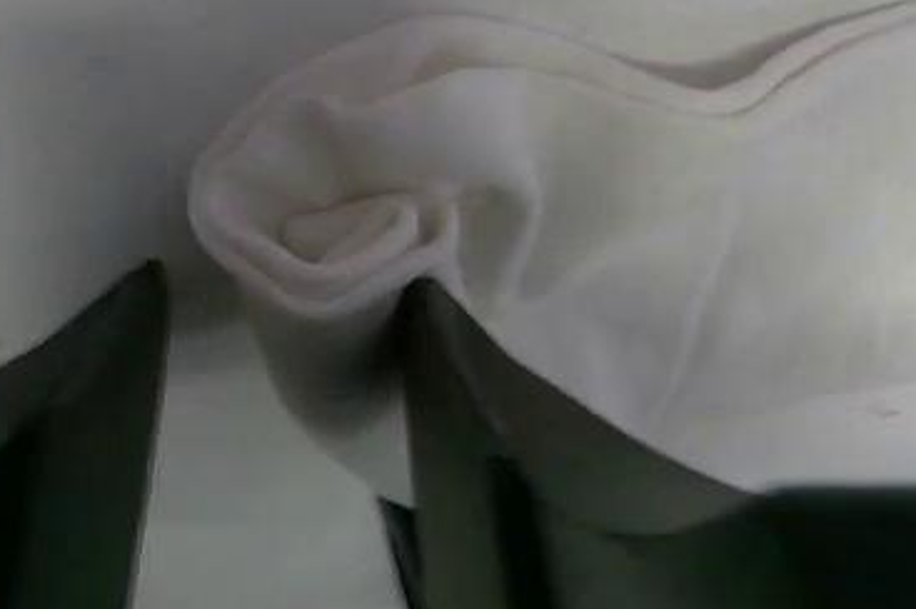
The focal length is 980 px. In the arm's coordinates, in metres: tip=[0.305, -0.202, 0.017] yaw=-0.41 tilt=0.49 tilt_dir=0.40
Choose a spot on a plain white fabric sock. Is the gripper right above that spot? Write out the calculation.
Plain white fabric sock: pixel (884, 210)
Where the gripper would land: (284, 297)
Offset right in the image ≈ 0.127 m
Offset up in the image ≈ -0.014 m (measured parallel to the ground, though from here the point appears above the landing spot)
Image right, in the arm's axes = (cos(yaw), sin(yaw)) = (cos(-0.41), sin(-0.41)) = (0.917, -0.399)
Image up, in the arm's axes = (-sin(yaw), cos(yaw)) = (0.399, 0.917)
Move = offset right × image right + offset up × image up = 0.127 × (0.917, -0.399) + (-0.014) × (0.399, 0.917) = (0.111, -0.064) m
New position = tip + move = (0.305, -0.202) + (0.111, -0.064) = (0.416, -0.266) m
Distance to move = √(0.111² + (-0.064)²) = 0.128 m
Lined up (within 0.02 m)? 0.128 ≥ 0.02, so no
